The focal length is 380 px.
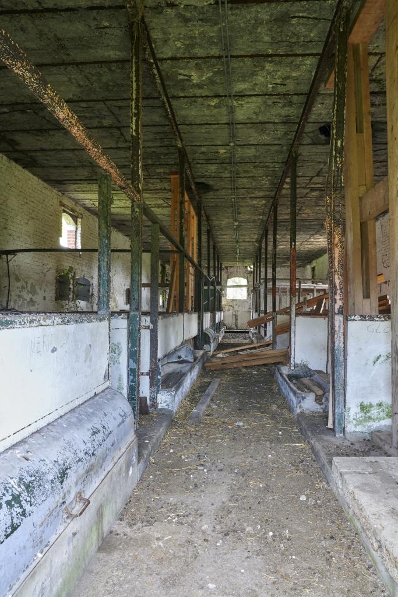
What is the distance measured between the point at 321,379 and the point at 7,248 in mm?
6351

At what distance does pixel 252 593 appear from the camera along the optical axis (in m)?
1.65

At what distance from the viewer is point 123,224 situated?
14102 mm

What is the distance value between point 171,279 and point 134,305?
4307 mm

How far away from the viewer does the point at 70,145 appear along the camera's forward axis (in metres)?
7.26

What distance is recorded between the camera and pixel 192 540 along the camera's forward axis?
205 cm

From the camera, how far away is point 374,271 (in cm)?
354

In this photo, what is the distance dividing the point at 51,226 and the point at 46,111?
12.6 feet

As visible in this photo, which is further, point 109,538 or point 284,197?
point 284,197

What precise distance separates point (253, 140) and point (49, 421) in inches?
251

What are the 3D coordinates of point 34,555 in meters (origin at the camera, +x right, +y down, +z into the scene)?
(-0.55, 0.86, 1.27)

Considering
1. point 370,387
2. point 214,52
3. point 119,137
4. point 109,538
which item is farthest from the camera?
point 119,137

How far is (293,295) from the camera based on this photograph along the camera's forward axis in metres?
6.22

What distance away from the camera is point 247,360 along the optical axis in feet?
24.2

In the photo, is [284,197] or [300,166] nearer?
[300,166]

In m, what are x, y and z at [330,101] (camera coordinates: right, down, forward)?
(1.92, -2.86, 5.54)

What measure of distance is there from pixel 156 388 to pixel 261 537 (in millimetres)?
2077

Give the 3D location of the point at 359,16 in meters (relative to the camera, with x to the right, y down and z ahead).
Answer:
(1.47, -2.58, 3.49)

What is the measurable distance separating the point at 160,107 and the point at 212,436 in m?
4.78

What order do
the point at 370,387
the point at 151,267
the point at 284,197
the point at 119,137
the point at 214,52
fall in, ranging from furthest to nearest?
the point at 284,197
the point at 119,137
the point at 214,52
the point at 151,267
the point at 370,387

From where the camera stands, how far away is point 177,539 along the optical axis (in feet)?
6.73

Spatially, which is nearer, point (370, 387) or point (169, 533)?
point (169, 533)

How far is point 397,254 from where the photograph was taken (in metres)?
2.57
